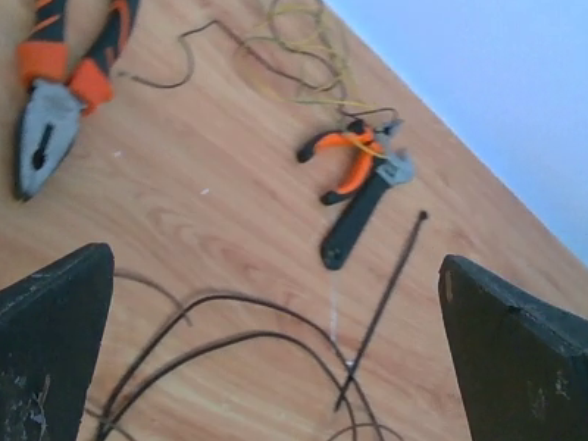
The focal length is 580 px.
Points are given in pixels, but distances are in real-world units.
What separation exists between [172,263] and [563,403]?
0.911 ft

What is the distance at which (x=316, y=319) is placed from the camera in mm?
416

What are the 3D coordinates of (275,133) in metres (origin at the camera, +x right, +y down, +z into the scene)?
(-0.015, -0.069, 0.452)

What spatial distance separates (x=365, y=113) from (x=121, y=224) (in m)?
0.312

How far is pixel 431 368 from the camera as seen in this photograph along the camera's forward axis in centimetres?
49.9

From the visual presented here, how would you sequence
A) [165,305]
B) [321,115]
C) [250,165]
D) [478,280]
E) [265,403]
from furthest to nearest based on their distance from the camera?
[321,115] → [250,165] → [265,403] → [165,305] → [478,280]

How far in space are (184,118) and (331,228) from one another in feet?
0.491

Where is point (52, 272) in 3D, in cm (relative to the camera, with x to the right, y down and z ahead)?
(-5.2, 1.1, 12.2)

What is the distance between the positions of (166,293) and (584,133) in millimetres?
586

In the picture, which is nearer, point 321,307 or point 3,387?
point 3,387

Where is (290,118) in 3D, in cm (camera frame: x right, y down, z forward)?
(-0.3, -8.4, 47.2)

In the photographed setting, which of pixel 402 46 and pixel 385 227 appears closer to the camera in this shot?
pixel 385 227

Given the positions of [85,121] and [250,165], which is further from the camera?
[250,165]

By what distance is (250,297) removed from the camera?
37.6cm

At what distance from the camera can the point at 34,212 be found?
28.8cm

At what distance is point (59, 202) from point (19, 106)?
56 mm

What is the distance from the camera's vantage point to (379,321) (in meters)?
0.469

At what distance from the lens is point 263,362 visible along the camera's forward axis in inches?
14.43

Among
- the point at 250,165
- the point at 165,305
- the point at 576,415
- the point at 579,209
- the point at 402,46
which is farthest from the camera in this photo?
the point at 579,209

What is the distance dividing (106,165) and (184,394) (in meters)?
0.137

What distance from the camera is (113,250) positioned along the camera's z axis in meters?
0.315

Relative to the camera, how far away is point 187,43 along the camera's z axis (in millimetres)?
412

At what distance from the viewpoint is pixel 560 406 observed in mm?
88
